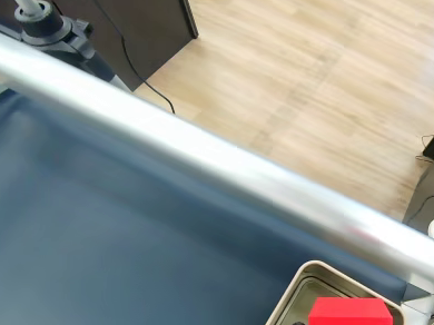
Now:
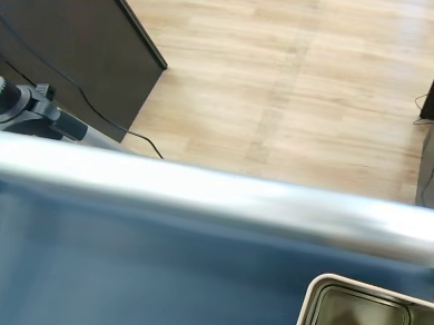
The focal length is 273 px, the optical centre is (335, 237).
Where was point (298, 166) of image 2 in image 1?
[299, 166]
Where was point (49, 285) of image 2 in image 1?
[42, 210]
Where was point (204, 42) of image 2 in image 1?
[240, 25]
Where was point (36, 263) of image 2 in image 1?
[35, 185]
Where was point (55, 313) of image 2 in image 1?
[40, 238]
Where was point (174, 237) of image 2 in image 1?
[178, 197]
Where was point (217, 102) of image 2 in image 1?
[237, 85]
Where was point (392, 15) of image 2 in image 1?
[421, 55]
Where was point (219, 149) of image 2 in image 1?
[226, 129]
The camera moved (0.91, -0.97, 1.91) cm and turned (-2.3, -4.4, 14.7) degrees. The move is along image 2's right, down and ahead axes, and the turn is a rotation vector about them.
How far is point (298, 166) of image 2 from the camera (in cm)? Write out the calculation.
Match in image 1: (299, 166)
Lens distortion: small
Without the rotation = (299, 166) rotated by (2.3, 4.4, -14.7) degrees = (301, 164)
Disparity in x = 301 − 298 = 3 px, too small to triangulate
Estimated depth ≈ 94.3 cm
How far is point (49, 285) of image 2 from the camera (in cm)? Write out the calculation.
Match in image 1: (42, 210)
Lens distortion: small
Without the rotation = (42, 210) rotated by (2.3, 4.4, -14.7) degrees = (85, 269)
Disparity in x = 85 − 49 = 36 px
Pixels from centre = 85 − 335 = -250 px
Depth = (focal length × move right − pixels from centre × move ahead) / disparity = (273 × 0.91 − (-250) × 1.91) / 36 = (248.43 − (-477.5)) / 36 = 725.93 / 36 = 20.2 cm
